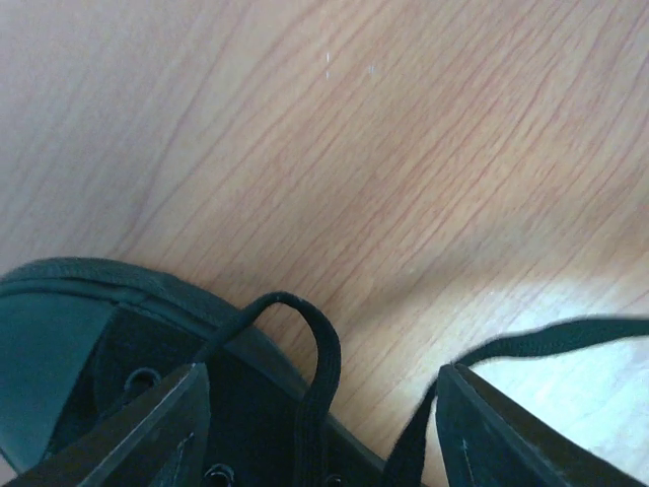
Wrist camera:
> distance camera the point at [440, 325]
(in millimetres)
143 millimetres.
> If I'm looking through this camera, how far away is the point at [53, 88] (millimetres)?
164 millimetres.
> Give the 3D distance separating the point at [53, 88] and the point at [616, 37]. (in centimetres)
21.5 centimetres.
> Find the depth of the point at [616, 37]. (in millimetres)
135 millimetres.
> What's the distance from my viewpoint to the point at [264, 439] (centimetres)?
11.1 centimetres.
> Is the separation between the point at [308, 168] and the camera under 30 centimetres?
Yes.
